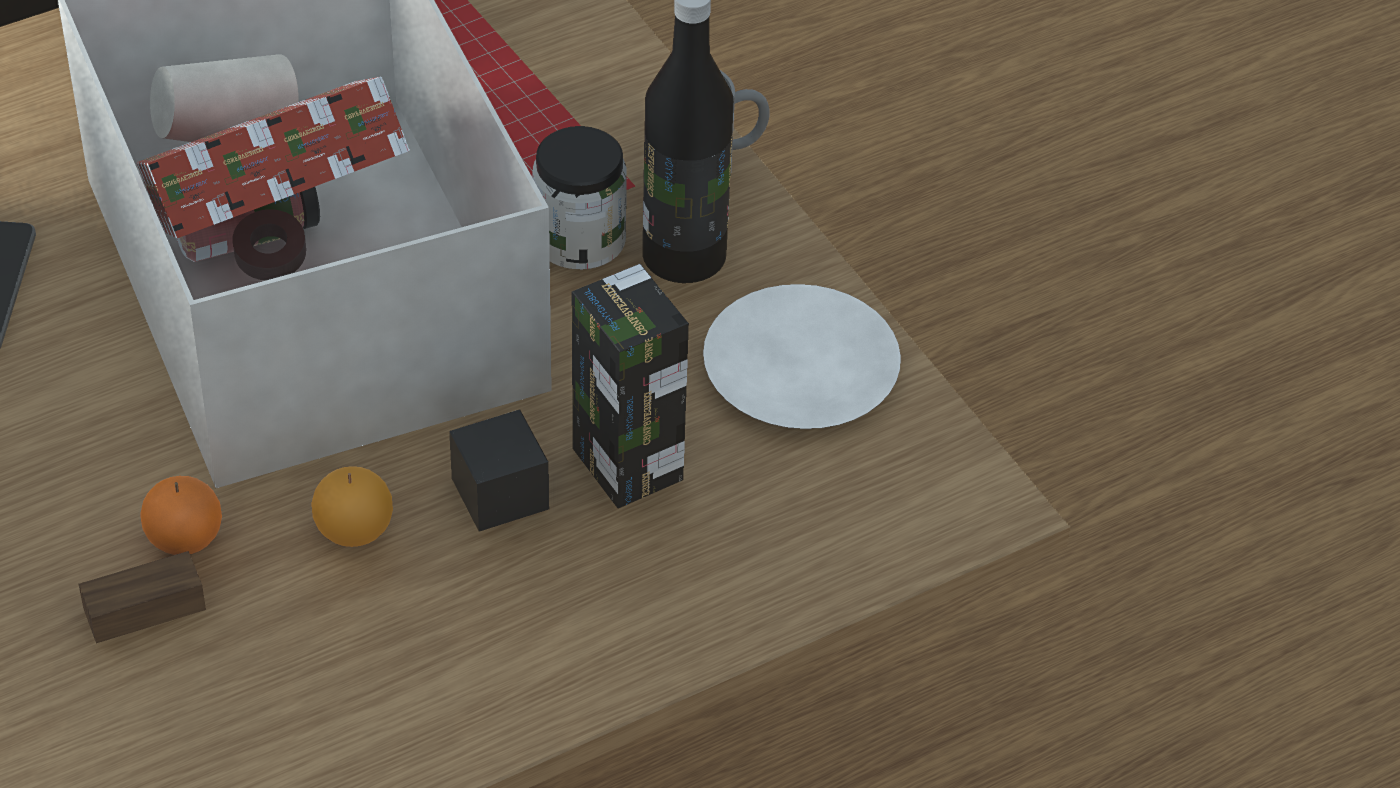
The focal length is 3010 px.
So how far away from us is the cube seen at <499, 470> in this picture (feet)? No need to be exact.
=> 8 ft
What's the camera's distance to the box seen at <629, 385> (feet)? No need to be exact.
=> 8 ft
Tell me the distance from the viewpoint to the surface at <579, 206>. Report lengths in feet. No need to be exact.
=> 9 ft
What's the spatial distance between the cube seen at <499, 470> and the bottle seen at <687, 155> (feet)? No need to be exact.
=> 1 ft
